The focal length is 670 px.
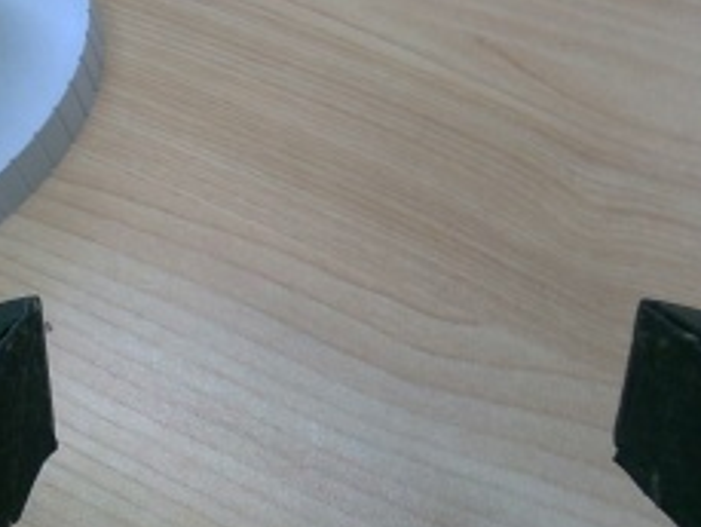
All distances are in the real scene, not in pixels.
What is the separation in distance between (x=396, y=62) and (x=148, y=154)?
0.08 meters

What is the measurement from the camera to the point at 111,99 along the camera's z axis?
0.20 metres

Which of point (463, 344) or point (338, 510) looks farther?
point (463, 344)

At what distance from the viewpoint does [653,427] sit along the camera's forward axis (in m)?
0.09

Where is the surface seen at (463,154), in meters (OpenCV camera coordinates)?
(0.032, -0.031, 0.198)

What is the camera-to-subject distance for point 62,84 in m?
0.18

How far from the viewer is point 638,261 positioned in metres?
0.18

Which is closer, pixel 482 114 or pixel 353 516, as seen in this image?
pixel 353 516

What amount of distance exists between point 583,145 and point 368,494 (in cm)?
11.9

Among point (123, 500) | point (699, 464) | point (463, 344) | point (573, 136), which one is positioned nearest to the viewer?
point (699, 464)

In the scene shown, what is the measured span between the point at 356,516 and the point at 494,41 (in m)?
0.15

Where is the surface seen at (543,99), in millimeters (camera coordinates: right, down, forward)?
(57, -49, 210)

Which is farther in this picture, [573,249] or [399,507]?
[573,249]

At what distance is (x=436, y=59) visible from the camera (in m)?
0.22

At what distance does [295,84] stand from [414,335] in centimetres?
8.9

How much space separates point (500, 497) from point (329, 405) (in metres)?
0.04

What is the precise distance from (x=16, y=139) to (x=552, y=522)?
16.5cm

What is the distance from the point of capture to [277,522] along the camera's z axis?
0.477 ft

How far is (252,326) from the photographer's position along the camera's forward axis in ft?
0.55

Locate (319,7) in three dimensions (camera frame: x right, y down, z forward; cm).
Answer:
(-1.1, -8.5, 22.5)

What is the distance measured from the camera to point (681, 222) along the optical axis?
192mm

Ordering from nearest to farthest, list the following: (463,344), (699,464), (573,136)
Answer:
(699,464), (463,344), (573,136)

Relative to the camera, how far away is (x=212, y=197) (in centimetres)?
18.6
